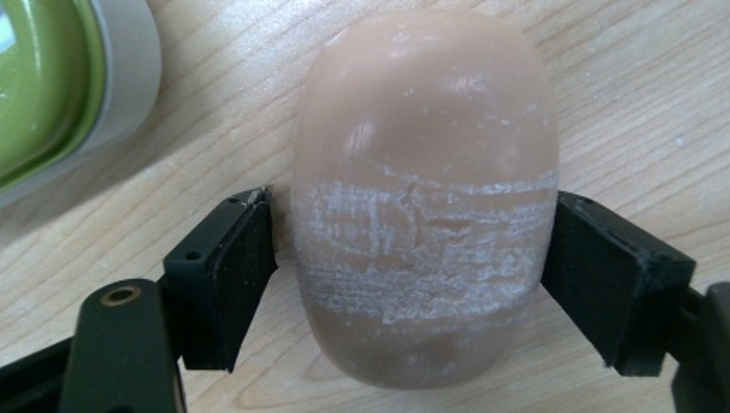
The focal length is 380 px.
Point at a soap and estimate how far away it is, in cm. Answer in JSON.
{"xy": [422, 198], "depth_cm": 6.6}
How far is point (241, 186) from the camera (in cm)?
10.0
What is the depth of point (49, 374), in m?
0.059
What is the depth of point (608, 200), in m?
0.099
